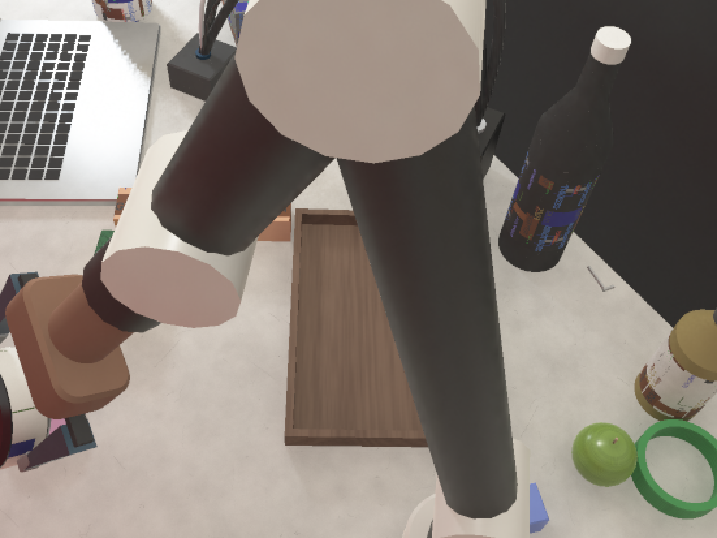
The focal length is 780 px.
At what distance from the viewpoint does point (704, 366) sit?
70.4cm

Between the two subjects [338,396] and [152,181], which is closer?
[152,181]

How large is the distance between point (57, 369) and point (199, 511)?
0.297 meters

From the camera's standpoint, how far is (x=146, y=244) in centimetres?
36.3

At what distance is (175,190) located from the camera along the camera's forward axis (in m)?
0.347

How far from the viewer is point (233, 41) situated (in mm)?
1094

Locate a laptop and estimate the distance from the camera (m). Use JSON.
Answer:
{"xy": [43, 106], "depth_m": 0.980}

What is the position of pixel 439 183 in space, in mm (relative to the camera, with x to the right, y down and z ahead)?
(29, -31, 279)

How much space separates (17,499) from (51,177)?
1.243 ft

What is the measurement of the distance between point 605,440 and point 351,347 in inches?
10.52

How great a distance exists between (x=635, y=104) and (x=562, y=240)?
37.6 centimetres

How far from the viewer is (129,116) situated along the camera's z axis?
0.980 meters

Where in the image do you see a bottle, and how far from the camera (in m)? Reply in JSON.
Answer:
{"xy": [695, 361], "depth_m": 0.707}

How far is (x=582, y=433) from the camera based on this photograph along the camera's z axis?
2.427ft

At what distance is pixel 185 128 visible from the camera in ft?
3.252

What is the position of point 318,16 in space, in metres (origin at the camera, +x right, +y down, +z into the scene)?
(-0.011, -0.068, 0.208)

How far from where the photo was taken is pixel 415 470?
0.750 m

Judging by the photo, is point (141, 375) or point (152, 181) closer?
point (152, 181)
